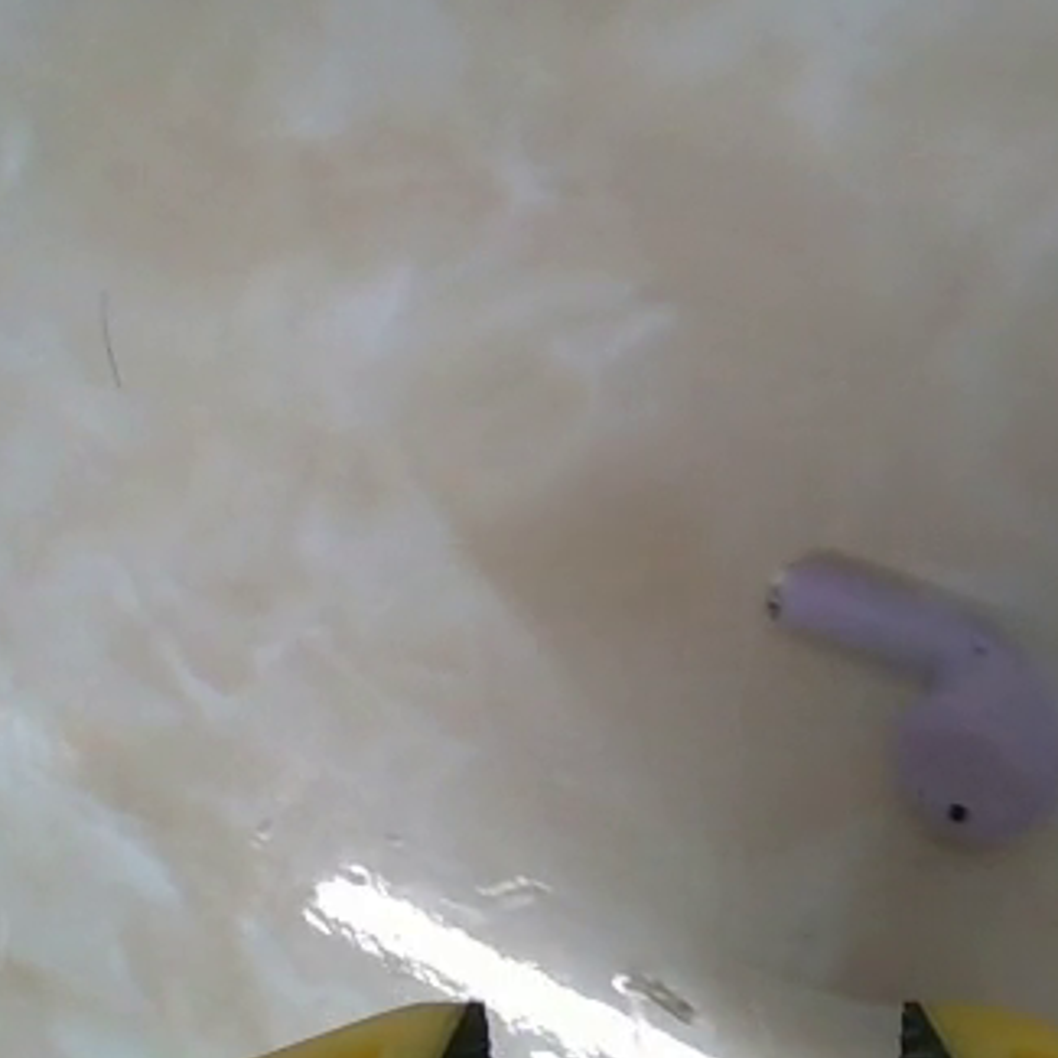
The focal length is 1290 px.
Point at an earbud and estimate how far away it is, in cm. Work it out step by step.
Location: (984, 750)
Edge pixels: (836, 555), (1037, 819)
Size in the image = √((1037 - 836)² + (819 - 555)²) = 332 px
Actual size ≈ 3.2 cm
Distance from the camera = focal length · actual size / size in the image = 1290 · 3.2 / 332 = 12.4 cm
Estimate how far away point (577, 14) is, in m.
0.136
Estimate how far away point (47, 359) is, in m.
0.156
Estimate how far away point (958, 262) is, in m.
0.124
